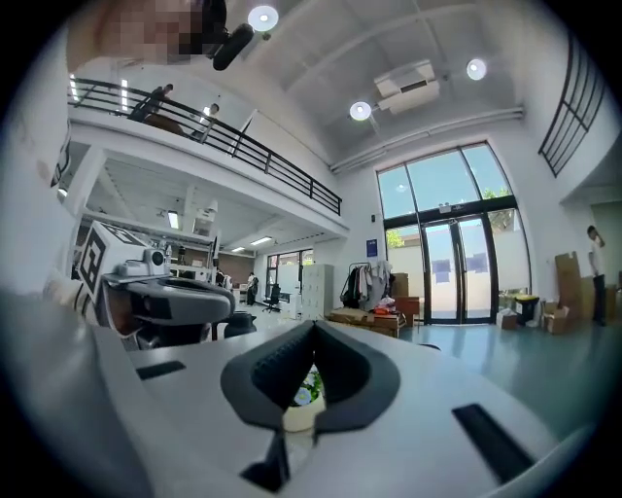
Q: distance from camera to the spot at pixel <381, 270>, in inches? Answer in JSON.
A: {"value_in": 129.8}
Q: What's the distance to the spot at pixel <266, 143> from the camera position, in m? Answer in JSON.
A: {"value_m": 3.081}
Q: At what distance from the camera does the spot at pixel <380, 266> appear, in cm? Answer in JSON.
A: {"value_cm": 336.3}
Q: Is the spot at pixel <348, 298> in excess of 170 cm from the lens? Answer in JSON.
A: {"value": true}
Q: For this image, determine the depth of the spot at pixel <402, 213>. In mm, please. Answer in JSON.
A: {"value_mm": 3770}
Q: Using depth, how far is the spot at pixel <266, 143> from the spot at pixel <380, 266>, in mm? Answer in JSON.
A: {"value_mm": 4138}
